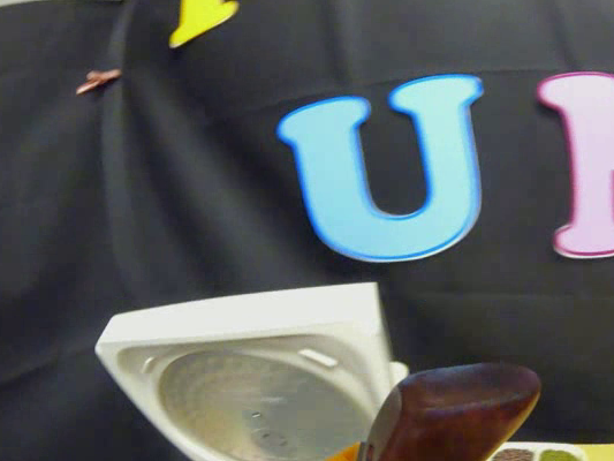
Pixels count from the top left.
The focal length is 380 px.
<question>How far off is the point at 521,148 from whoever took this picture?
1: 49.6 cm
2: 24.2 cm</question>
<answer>1</answer>
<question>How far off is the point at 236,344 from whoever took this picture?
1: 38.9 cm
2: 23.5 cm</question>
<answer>2</answer>
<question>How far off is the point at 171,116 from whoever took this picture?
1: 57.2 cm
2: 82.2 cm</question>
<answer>2</answer>
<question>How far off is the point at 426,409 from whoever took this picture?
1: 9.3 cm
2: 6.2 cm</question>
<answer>2</answer>
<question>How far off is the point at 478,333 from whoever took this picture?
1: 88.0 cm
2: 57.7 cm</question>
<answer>2</answer>
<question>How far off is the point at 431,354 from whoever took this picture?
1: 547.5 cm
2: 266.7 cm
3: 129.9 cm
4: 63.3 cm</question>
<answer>4</answer>
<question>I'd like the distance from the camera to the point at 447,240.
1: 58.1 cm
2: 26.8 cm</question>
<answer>1</answer>
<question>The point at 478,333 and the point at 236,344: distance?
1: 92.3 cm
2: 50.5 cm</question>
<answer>2</answer>
